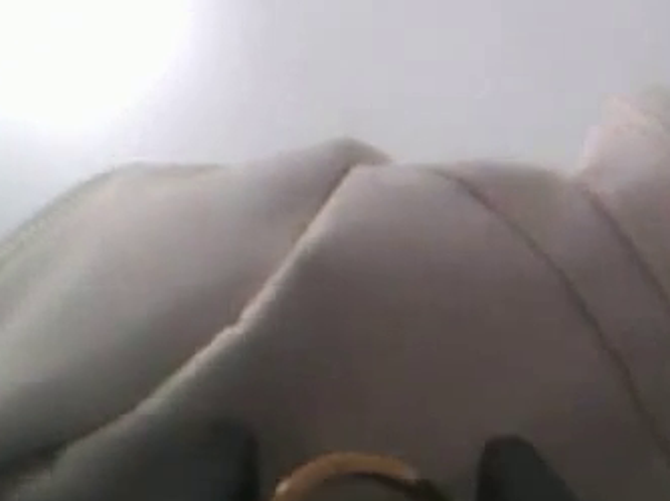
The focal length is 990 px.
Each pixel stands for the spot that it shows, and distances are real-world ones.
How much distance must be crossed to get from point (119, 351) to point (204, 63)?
1.169ft

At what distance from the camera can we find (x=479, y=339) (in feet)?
0.44

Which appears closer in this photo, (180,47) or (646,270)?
(646,270)

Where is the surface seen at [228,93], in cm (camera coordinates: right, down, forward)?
(-4.7, -7.0, 44.3)

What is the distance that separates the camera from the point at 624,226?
143 mm

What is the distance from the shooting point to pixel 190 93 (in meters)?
0.45

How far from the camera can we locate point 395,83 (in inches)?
16.53

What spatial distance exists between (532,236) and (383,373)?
0.03m

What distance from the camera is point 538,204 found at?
14.0cm

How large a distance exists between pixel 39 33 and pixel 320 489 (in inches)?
17.64

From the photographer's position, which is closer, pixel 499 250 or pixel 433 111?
pixel 499 250

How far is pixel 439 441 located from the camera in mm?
132

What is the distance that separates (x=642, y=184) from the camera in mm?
144

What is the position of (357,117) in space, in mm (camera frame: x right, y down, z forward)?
(9, -56, 414)

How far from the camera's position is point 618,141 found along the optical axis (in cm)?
14.8

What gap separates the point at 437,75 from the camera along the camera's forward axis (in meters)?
0.42

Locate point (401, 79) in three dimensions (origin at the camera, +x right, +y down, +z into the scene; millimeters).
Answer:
(28, -73, 421)

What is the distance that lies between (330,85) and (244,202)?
1.002 feet

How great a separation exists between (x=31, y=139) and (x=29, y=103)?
0.083 ft
